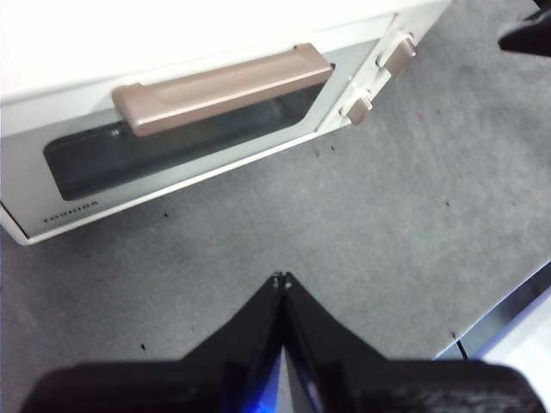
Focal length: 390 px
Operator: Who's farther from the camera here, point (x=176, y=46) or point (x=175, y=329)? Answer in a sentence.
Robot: I think point (x=175, y=329).
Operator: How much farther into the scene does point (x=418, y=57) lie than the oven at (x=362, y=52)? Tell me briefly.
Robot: Something like 0.296m.
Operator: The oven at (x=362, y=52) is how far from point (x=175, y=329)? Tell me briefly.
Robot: roughly 0.286m
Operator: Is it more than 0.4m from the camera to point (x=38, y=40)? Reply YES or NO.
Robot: NO
